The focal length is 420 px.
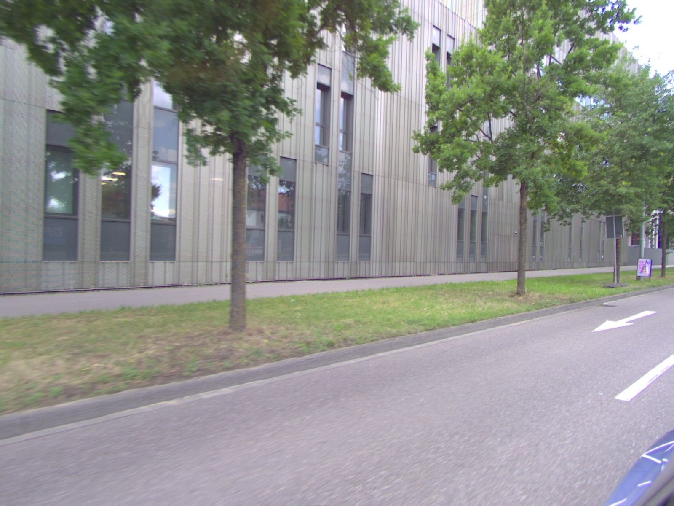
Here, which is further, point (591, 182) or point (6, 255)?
point (591, 182)

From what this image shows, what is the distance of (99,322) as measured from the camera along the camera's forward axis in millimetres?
6947

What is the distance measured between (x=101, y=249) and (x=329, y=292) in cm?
638

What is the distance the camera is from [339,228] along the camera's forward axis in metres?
17.5

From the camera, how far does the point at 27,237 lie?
32.4ft

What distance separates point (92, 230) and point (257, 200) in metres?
5.57

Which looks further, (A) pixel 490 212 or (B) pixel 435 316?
(A) pixel 490 212

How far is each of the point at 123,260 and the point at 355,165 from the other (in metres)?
9.82

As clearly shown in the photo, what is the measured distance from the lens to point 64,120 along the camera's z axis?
4.30 meters

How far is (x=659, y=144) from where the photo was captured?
16648mm

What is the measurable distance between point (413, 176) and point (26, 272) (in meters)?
15.7

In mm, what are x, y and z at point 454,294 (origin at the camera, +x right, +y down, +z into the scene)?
(3586, 1228, 12984)

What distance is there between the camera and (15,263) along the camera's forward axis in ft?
32.0

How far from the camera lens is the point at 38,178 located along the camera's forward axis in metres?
10.0

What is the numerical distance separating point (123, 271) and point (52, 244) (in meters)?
1.84

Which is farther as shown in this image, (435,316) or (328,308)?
(328,308)

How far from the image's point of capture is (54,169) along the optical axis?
1051 cm

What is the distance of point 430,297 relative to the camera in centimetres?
1195

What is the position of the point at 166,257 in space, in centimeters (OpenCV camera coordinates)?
(-510, 14, 1228)

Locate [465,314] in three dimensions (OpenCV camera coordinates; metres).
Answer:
(2.68, 1.23, 8.86)

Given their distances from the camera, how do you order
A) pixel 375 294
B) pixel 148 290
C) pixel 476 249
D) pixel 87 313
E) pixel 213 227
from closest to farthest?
1. pixel 87 313
2. pixel 148 290
3. pixel 375 294
4. pixel 213 227
5. pixel 476 249

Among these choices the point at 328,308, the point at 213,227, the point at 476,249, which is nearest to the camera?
the point at 328,308

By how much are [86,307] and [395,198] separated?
545 inches
